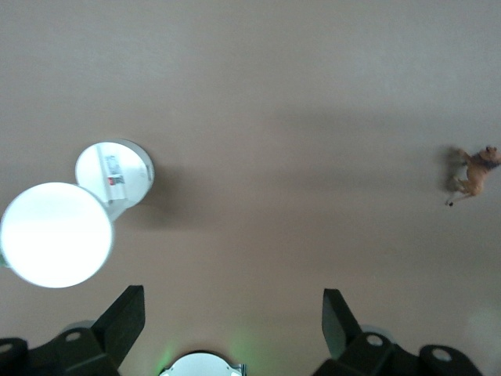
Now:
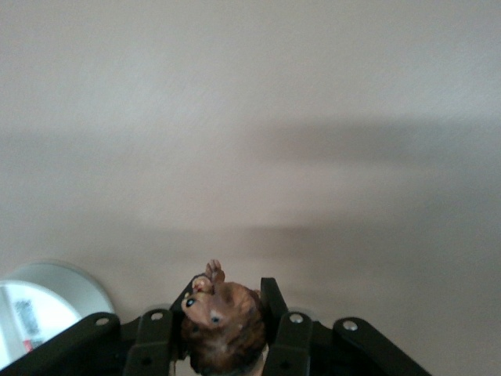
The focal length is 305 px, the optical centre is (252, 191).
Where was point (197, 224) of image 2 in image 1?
[203, 116]
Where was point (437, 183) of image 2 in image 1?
[317, 98]
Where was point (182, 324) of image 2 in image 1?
on the gripper
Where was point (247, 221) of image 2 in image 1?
[228, 115]
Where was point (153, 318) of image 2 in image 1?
on the gripper
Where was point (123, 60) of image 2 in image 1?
[168, 28]
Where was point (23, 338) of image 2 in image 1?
[108, 175]
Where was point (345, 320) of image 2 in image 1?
on the gripper
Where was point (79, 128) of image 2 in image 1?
[142, 62]
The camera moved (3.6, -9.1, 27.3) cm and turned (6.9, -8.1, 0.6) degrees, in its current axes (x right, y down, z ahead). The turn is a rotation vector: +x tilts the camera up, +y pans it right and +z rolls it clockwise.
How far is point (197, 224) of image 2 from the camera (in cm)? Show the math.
Same point in image 1: (203, 116)
Lens distortion: small
Without the rotation = (203, 116) rotated by (-6.9, 8.1, -0.6) degrees = (247, 155)
Shift in y = 155 − 224 = -69 px
Pixels from centre = 155 − 191 = -36 px
Depth = (focal length × move down − pixels from centre × move ahead) ÷ shift = (305 × (-9.1) − (-36) × 27.3) ÷ (-69) = (-2775.5 − (-982.8)) ÷ (-69) = -1792.7 ÷ (-69) = 26.0 cm
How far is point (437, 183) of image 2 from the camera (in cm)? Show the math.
Same point in image 1: (317, 98)
Lens distortion: small
Without the rotation = (317, 98) rotated by (-6.9, 8.1, -0.6) degrees = (360, 133)
Shift in x = 360 − 437 = -77 px
Pixels from centre = 360 − 252 = 108 px
Depth = (focal length × move right − pixels from centre × move ahead) ÷ shift = (305 × 3.6 − 108 × 27.3) ÷ (-77) = (1098 − 2948.4) ÷ (-77) = -1850.4 ÷ (-77) = 24.0 cm
